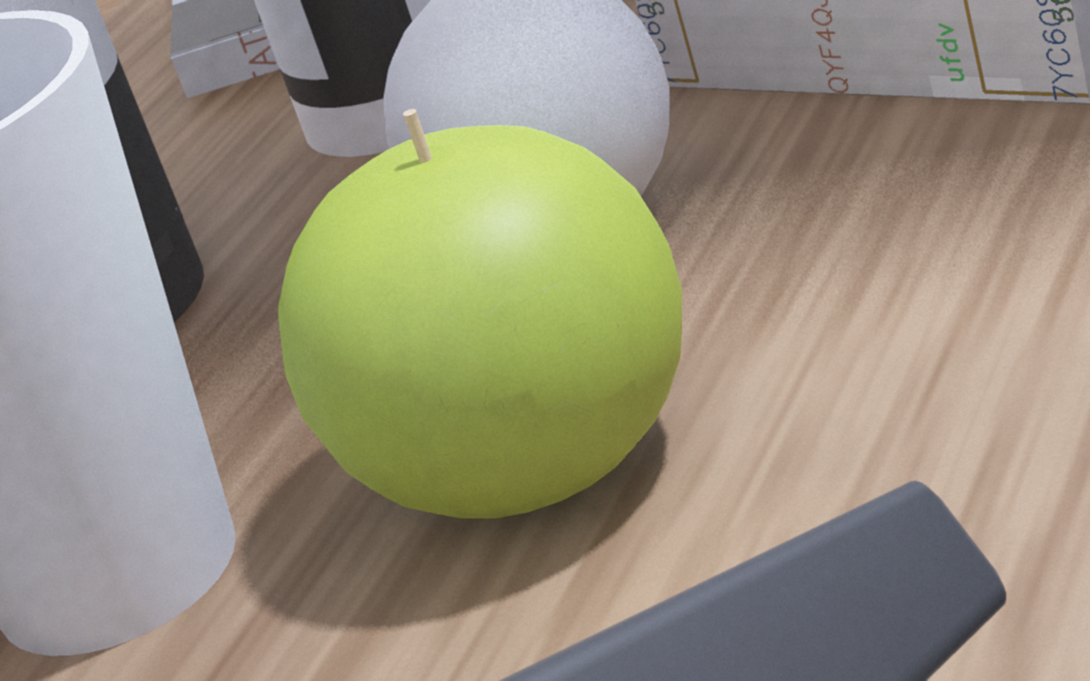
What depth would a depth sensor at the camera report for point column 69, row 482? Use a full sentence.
The camera sees point column 69, row 482 at a depth of 17.7 inches.

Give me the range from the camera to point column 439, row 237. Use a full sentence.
From the viewpoint of this photo, point column 439, row 237 is 17.0 inches away.

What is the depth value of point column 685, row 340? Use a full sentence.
The z-distance from the camera to point column 685, row 340 is 20.1 inches.

